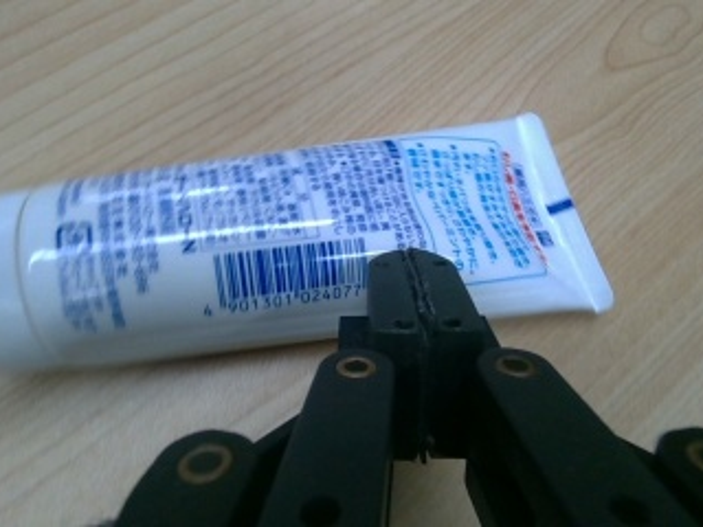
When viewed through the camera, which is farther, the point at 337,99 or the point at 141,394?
the point at 337,99

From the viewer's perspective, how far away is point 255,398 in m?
0.12

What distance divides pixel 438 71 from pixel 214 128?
74 millimetres

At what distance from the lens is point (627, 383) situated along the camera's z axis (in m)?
0.12

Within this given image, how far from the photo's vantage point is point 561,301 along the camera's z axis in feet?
0.41

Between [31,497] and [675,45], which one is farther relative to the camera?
[675,45]

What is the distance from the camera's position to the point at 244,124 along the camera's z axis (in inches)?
5.70

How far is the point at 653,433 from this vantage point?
119 millimetres

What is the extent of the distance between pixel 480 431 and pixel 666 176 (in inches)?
4.69

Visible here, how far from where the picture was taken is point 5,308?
100 millimetres

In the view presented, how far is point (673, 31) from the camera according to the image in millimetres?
166

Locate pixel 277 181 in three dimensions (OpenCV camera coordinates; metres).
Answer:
(-0.018, -0.020, 0.117)

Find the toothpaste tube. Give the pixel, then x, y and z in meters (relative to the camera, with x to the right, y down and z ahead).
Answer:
(253, 249), at (-0.022, -0.003, 0.109)

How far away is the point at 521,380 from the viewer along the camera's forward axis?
0.222 feet

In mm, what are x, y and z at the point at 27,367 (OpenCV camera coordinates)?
(-74, 24, 109)

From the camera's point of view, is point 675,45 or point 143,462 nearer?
point 143,462

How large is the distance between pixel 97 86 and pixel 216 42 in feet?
0.13
